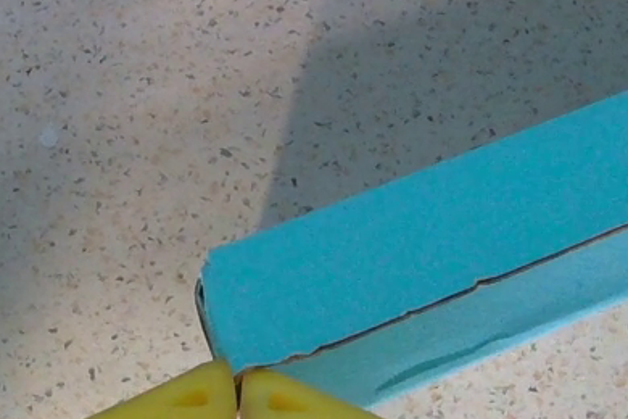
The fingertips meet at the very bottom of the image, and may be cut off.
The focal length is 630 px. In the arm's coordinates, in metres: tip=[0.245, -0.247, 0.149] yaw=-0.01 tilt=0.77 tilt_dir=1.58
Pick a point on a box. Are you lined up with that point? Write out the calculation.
Box: pixel (448, 265)
Spot straight below the gripper: (249, 383)
Offset right in the image ≈ 0.034 m
Offset up in the image ≈ 0.022 m
Image right, in the arm's axes = (cos(yaw), sin(yaw)) = (cos(-0.01), sin(-0.01)) = (1.000, -0.010)
Image up, in the arm's axes = (-sin(yaw), cos(yaw)) = (0.010, 1.000)
Move = offset right * image right + offset up * image up = 0.034 * (1.000, -0.010) + 0.022 * (0.010, 1.000) = (0.034, 0.022) m
New position = tip + move = (0.245, -0.247) + (0.034, 0.022) = (0.279, -0.225) m
Length of the move = sqrt(0.034^2 + 0.022^2) = 0.040 m
Lined up (within 0.02 m)? 0.040 >= 0.02, so no
